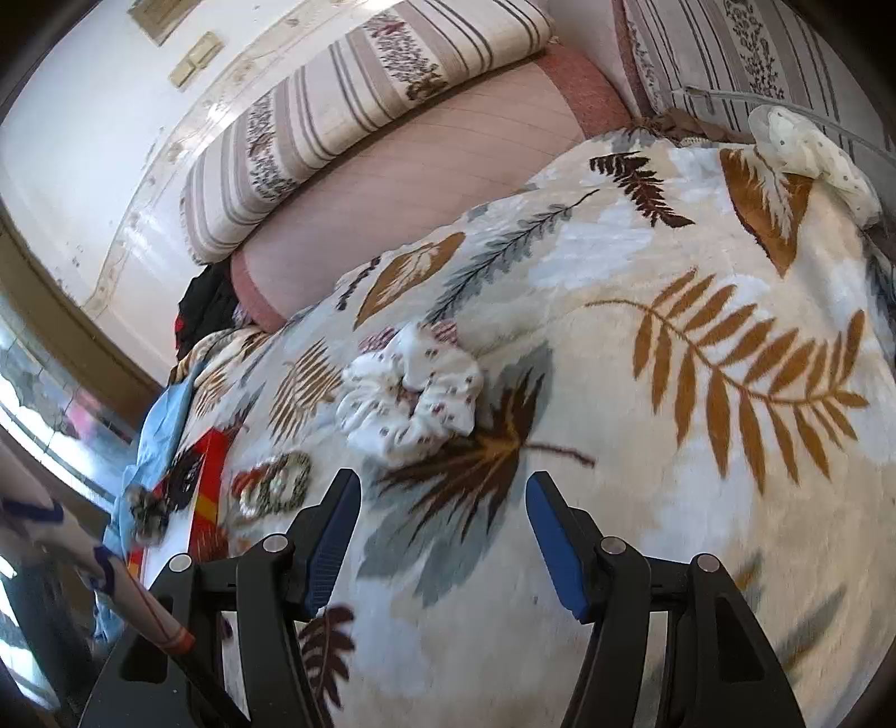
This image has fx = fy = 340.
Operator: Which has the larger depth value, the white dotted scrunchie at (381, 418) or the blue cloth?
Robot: the blue cloth
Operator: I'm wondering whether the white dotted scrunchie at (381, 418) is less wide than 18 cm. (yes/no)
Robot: yes
